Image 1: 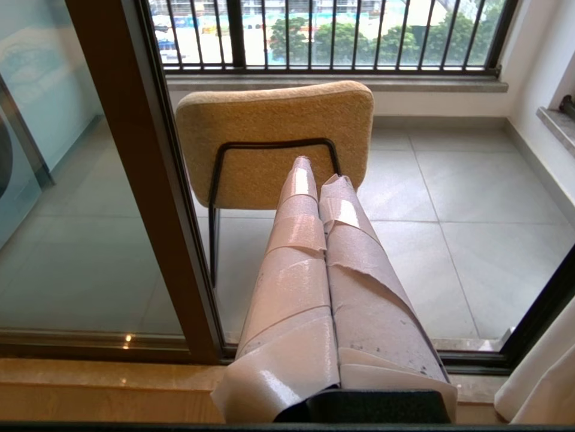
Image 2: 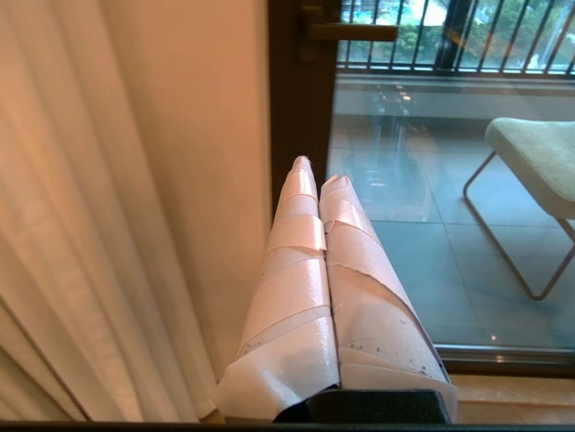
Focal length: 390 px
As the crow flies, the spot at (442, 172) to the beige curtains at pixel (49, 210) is 0.7 meters.
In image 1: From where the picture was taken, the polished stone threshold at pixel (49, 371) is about 1.2 meters away.
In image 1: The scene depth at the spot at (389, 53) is 2.3 meters.
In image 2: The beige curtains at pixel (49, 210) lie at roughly 0.5 meters from the camera.
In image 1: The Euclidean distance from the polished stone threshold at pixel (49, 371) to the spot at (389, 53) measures 2.2 meters.
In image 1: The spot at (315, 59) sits 2.3 meters from the camera.
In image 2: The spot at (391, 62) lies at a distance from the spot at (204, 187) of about 0.4 meters.
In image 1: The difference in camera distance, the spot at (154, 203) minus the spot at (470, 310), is -0.7 meters.
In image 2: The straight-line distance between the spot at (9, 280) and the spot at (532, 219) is 1.0 meters.
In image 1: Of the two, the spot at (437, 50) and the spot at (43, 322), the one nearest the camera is the spot at (43, 322).
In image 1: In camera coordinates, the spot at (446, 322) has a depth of 1.4 meters.
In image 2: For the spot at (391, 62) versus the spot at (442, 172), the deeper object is the spot at (442, 172).
